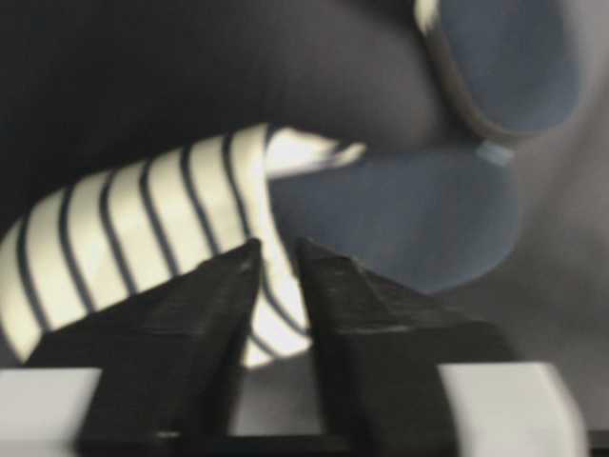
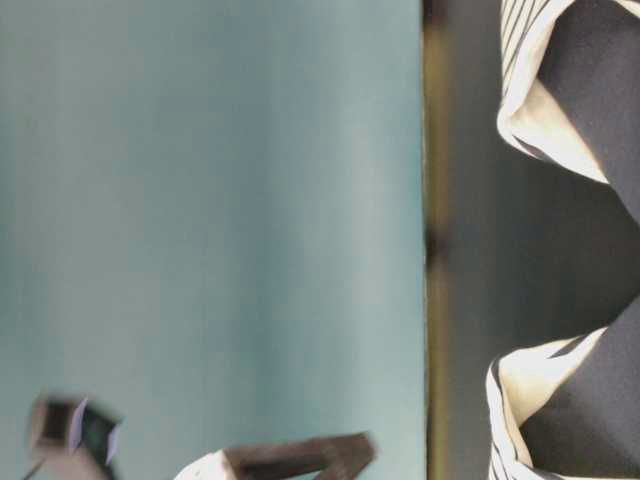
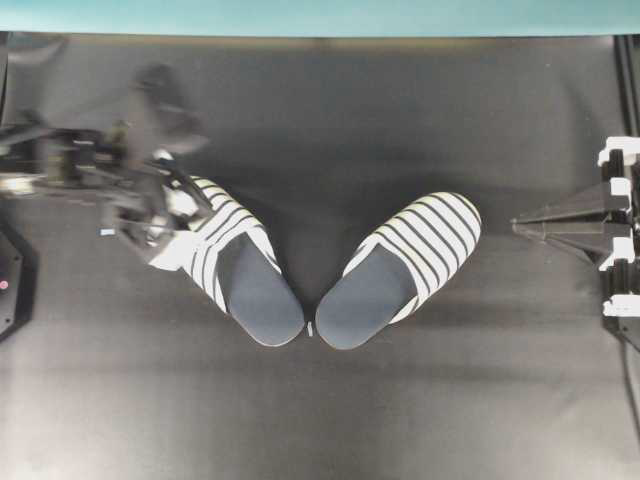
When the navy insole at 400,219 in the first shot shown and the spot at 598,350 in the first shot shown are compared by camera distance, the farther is the spot at 598,350 in the first shot shown.
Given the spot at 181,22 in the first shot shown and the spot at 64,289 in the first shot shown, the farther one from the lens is the spot at 181,22 in the first shot shown.
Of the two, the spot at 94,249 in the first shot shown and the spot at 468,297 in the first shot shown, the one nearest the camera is the spot at 94,249 in the first shot shown.
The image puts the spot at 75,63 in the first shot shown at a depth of 29.6cm.
